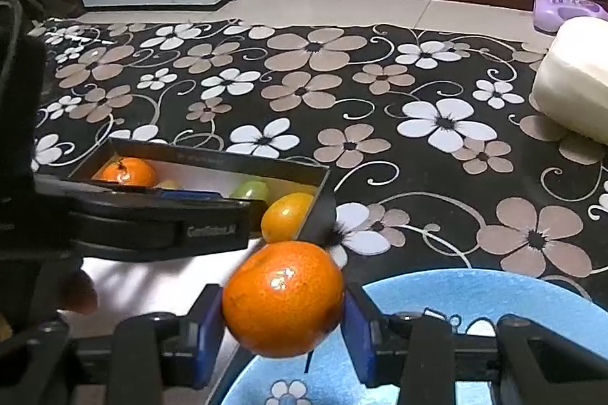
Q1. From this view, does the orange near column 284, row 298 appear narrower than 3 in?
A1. Yes

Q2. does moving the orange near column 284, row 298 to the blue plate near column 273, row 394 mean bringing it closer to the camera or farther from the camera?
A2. farther

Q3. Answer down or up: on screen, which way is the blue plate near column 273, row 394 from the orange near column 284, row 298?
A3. down

